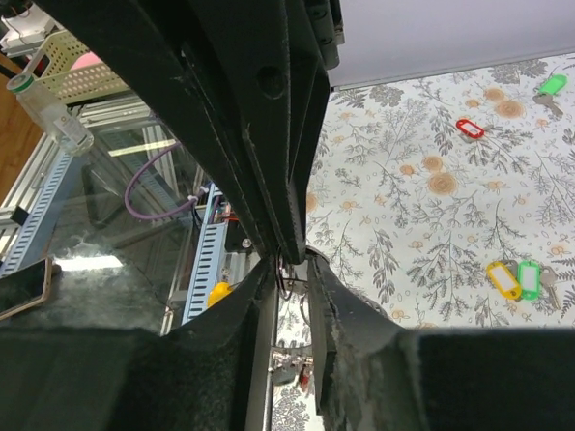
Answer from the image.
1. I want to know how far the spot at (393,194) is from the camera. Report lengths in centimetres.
54.7 centimetres
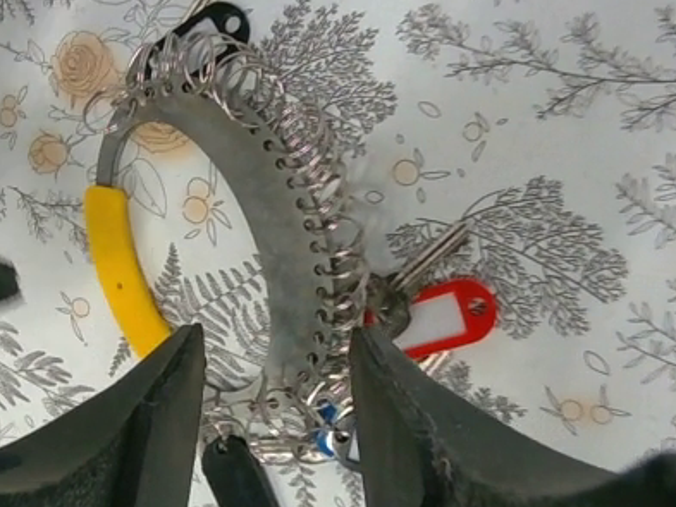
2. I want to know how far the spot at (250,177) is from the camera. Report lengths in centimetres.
24.4 centimetres
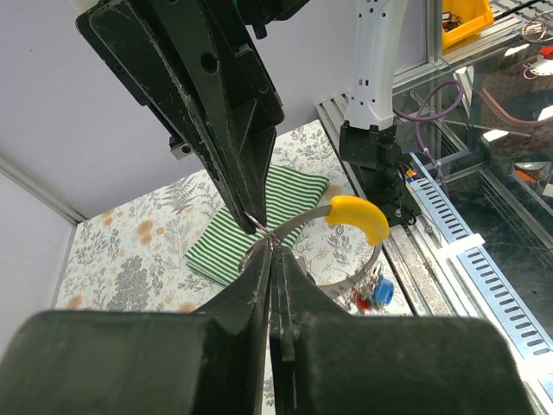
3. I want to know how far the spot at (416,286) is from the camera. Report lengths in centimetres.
49.9 centimetres
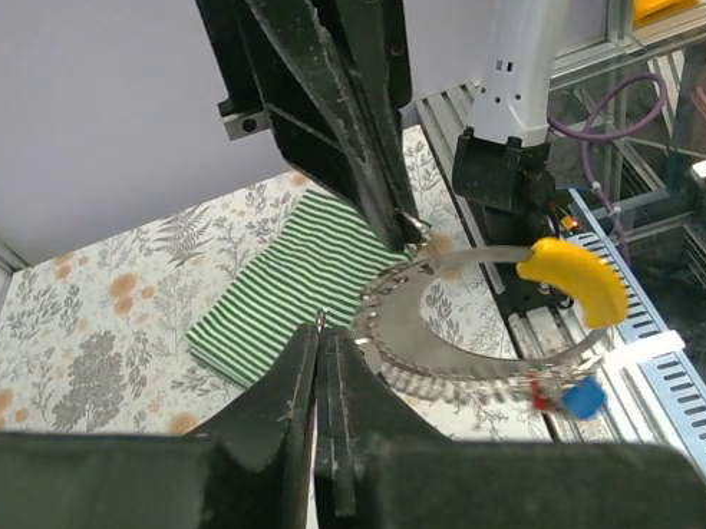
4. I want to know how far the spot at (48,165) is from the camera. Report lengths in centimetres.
82.9 centimetres
